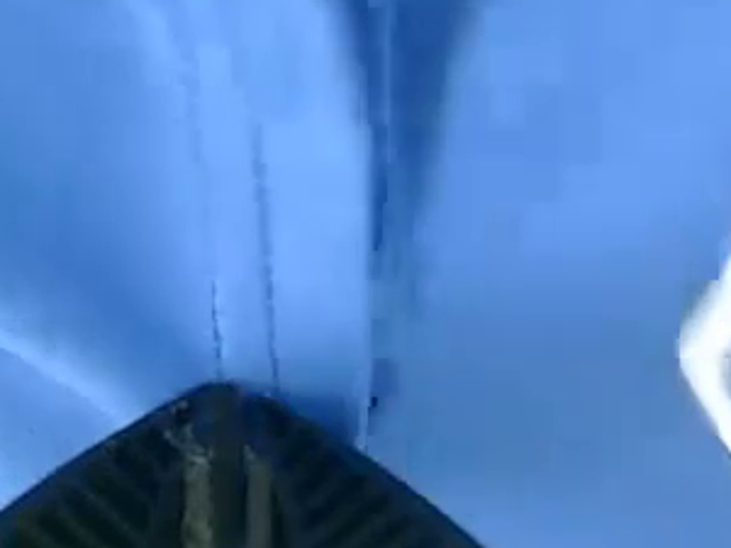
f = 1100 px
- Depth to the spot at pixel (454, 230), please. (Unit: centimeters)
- I'd say 11.9 cm.
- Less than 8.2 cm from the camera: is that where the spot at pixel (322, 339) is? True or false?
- false
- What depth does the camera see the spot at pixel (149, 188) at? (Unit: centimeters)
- Around 12.0 cm.
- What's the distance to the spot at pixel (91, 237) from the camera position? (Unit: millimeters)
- Roughly 123 mm from the viewpoint.
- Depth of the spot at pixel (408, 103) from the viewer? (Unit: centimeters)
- Roughly 11.2 cm from the viewpoint.
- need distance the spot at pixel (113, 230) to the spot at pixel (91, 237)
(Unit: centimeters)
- Just about 0.3 cm.
